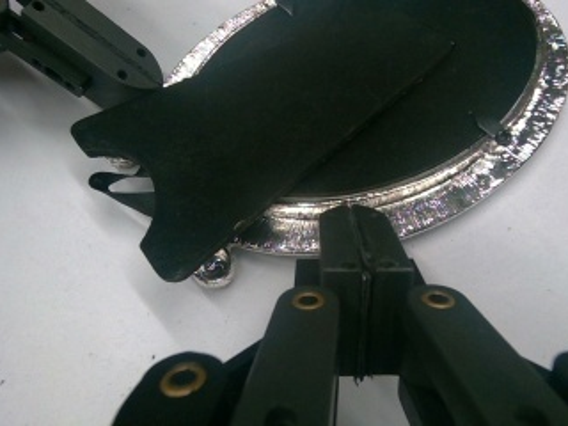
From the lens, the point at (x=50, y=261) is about 0.120 m away.
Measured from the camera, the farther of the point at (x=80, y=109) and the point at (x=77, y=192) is the point at (x=80, y=109).
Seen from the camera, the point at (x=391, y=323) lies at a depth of 0.074 m.
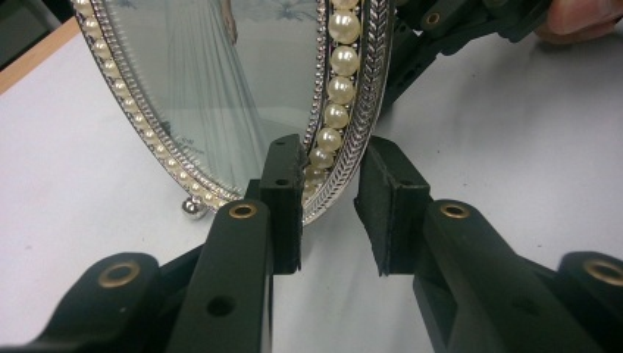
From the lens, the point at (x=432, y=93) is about 0.188 m away.
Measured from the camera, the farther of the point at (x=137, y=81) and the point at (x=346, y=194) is the point at (x=346, y=194).
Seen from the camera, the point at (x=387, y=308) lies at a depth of 0.127 m.
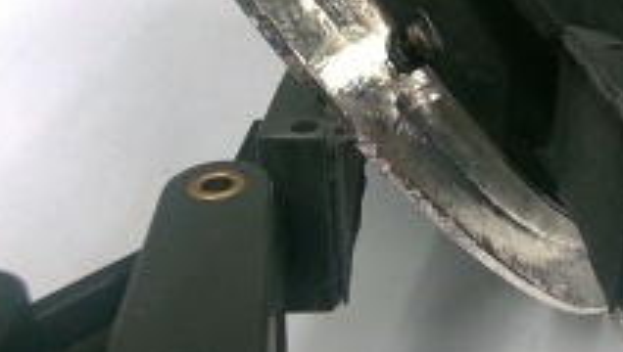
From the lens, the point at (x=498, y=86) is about 0.096 m away.
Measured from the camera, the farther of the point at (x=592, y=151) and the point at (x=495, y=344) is the point at (x=495, y=344).
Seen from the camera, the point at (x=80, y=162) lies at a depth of 0.166 m.
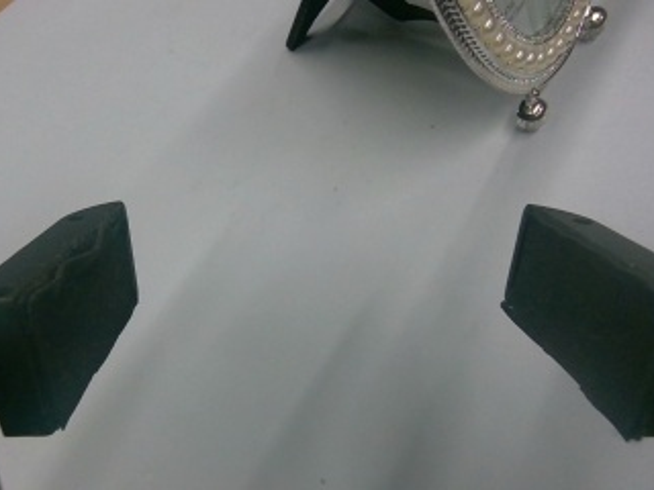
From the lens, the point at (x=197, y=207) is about 0.184 m away.
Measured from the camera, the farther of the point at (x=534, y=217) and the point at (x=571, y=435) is the point at (x=571, y=435).
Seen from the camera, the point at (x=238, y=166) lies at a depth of 0.192 m.
